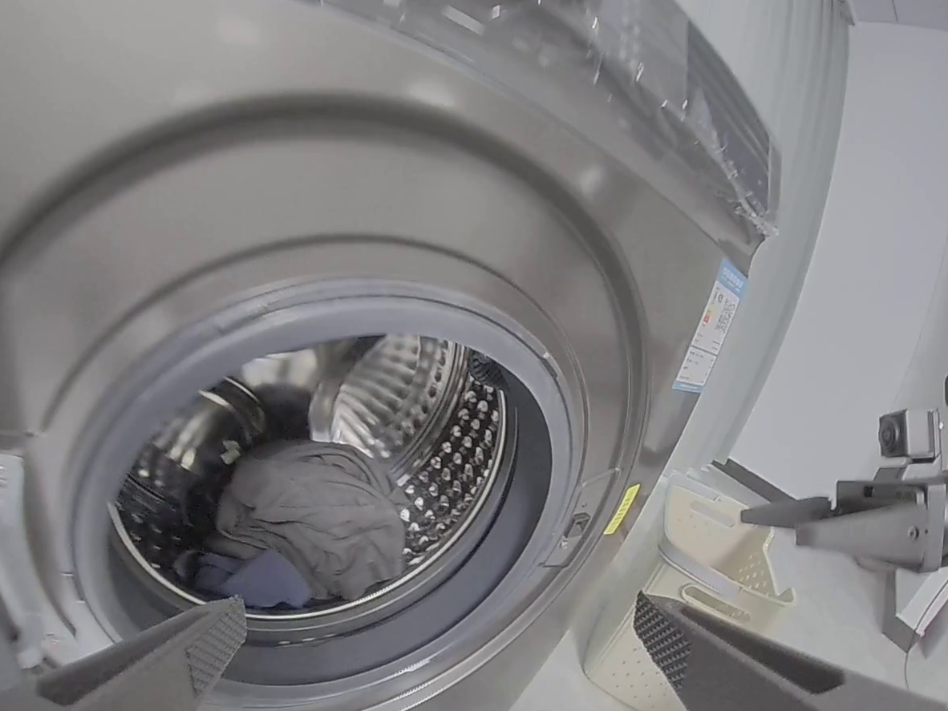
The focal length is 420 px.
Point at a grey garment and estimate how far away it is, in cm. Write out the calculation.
Location: (322, 503)
Endpoints: (232, 477), (402, 554)
Span in the image = √((402 − 232)² + (554 − 477)²) = 187 px
Physical span ≈ 17.4 cm
Depth = focal length × physical span / span in the image = 420 × 17.4 / 187 = 39.1 cm
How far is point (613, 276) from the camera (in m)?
0.221
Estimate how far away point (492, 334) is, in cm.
20.0
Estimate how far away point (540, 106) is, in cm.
15.1
